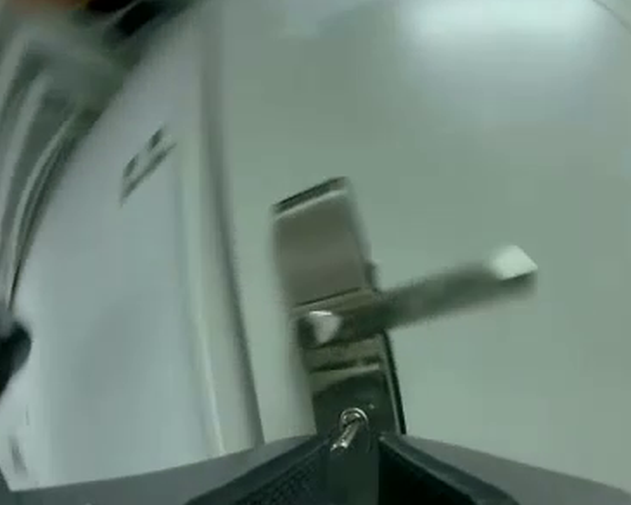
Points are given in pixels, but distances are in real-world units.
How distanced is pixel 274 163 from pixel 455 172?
173 mm

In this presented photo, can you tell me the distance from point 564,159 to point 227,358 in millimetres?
361

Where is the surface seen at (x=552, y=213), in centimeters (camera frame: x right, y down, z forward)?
(16.2, -3.6, 14.4)

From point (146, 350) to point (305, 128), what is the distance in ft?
1.284

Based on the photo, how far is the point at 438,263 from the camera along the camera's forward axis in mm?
171

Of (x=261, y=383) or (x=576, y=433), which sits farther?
(x=261, y=383)

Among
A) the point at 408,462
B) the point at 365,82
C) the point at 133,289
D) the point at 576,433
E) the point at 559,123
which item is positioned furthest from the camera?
the point at 133,289

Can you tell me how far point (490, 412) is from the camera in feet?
0.428

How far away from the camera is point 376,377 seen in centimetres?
16.2

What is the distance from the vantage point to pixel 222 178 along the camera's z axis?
30.9 centimetres

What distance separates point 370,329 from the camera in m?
0.176

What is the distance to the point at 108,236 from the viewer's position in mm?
523

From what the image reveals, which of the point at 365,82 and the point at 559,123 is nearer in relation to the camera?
the point at 559,123

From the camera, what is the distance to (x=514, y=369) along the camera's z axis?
13.3 centimetres

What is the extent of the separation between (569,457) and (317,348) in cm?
20.7

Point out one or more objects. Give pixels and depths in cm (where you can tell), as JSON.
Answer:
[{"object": "door", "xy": [623, 217]}, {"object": "key", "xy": [350, 428]}, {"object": "lever handle", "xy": [441, 287], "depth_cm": 16.5}]

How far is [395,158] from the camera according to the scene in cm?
21.0

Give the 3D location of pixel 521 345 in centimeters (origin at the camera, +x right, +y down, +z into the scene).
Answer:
(13.7, 5.6, 13.5)
